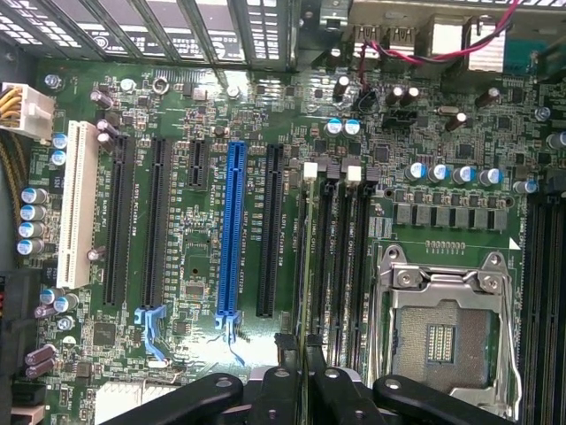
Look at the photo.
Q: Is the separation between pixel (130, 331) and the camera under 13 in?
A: yes
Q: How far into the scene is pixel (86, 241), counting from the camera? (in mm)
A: 183 mm
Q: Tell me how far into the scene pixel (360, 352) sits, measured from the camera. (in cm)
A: 18.6 cm
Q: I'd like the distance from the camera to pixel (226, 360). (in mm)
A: 187 mm
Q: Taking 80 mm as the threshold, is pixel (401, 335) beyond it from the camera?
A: yes
